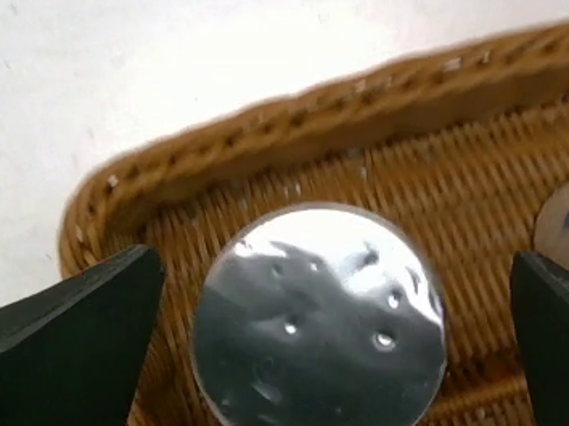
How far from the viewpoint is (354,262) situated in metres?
0.13

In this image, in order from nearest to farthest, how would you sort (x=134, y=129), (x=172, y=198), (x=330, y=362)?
(x=330, y=362) < (x=172, y=198) < (x=134, y=129)

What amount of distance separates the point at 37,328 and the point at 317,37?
0.749 feet

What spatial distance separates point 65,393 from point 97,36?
22.9cm

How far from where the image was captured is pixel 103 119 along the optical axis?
0.30 meters

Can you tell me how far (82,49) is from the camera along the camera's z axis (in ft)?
0.99

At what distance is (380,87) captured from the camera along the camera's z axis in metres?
0.24

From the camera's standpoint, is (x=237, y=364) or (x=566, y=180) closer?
(x=237, y=364)

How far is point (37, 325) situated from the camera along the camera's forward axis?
0.332ft

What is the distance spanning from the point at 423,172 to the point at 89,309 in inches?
7.88

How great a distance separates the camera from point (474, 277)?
11.28 inches

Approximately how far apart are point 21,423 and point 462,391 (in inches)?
7.19

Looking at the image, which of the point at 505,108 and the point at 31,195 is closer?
the point at 505,108

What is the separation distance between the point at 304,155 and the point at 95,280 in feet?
0.52

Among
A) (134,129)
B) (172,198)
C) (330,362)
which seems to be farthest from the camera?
(134,129)

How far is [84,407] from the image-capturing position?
11.6 cm

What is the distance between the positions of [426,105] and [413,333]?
0.455ft

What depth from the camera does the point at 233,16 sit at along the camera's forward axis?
0.985ft

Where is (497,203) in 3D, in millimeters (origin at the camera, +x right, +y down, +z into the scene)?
(100, -4, 287)

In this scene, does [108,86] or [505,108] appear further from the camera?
[108,86]

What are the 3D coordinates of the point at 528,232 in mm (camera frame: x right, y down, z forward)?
(114, 9, 286)

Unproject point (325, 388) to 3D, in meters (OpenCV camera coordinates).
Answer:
(0.009, 0.037, 0.134)

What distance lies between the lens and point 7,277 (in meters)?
0.30
